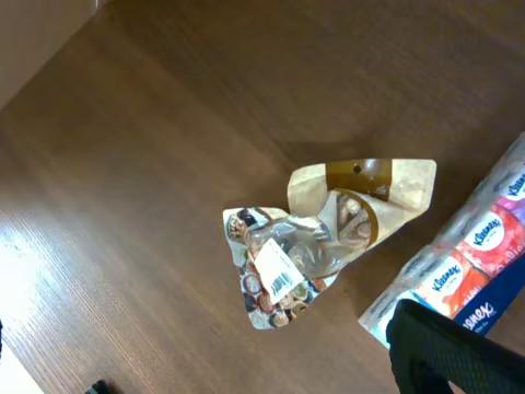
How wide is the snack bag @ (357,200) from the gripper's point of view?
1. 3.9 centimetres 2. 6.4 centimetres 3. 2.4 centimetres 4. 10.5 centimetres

4

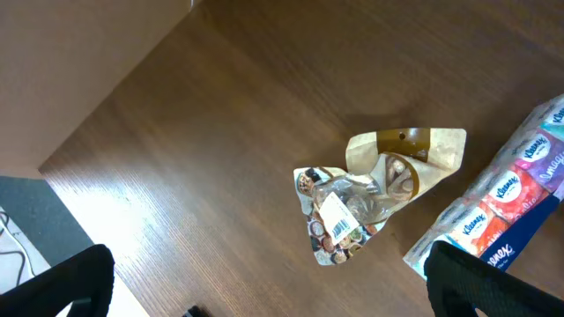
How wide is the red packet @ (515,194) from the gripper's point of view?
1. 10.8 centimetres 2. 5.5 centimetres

2

